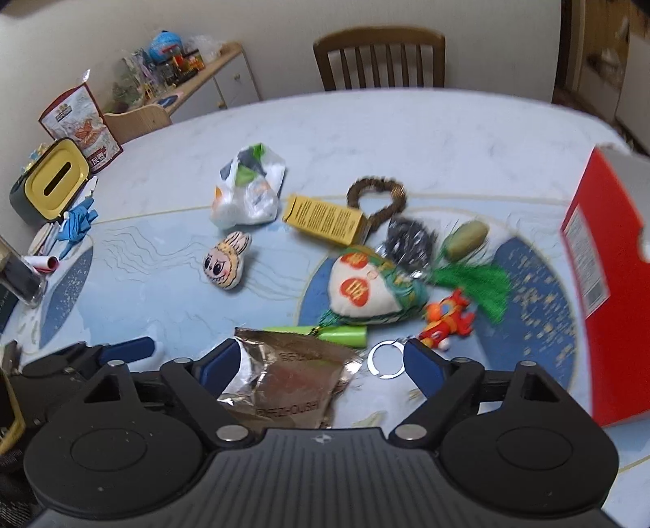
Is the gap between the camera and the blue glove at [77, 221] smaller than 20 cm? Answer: No
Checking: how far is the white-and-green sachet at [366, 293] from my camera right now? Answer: Approximately 21.0 cm
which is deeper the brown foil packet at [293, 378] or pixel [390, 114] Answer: Pixel [390, 114]
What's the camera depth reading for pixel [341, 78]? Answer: Approximately 94.6 cm
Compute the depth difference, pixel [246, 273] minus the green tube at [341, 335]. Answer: Approximately 7.3 cm
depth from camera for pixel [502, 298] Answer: Approximately 22.0 cm
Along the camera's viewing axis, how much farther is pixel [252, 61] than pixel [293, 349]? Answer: Approximately 80.3 cm
